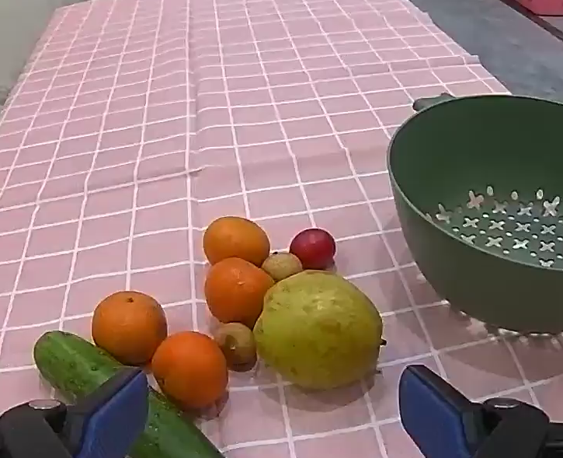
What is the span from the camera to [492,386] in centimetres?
30.8

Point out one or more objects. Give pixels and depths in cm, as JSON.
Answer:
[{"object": "cucumber", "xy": [178, 444], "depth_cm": 26.1}, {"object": "big yellow-green pear", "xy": [319, 329], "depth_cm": 28.6}, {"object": "green colander", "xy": [535, 218], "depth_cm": 41.8}, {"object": "pink checked tablecloth", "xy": [240, 94], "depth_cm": 61.1}, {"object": "red plum", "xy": [314, 247], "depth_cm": 38.2}]

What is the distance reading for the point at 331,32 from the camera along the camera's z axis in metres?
0.743

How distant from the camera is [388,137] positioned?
0.523 m

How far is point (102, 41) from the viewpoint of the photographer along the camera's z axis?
81.6 centimetres

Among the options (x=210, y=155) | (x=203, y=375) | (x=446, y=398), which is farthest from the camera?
(x=210, y=155)

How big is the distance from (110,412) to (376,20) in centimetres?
76.0

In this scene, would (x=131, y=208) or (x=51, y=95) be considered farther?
(x=51, y=95)

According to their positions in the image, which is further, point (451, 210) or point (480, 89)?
point (480, 89)

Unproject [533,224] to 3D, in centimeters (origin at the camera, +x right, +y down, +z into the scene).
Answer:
(19.1, -0.4, 41.3)

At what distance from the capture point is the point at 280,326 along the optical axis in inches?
11.47

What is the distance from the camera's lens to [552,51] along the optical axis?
5.418 ft

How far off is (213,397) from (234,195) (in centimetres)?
20.4

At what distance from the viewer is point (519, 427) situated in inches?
3.41

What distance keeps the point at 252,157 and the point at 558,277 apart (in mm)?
309

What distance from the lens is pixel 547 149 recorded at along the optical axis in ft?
1.347

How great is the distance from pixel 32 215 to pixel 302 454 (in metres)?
0.324

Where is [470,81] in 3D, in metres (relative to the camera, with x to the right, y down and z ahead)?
(0.210, -0.164, 0.605)
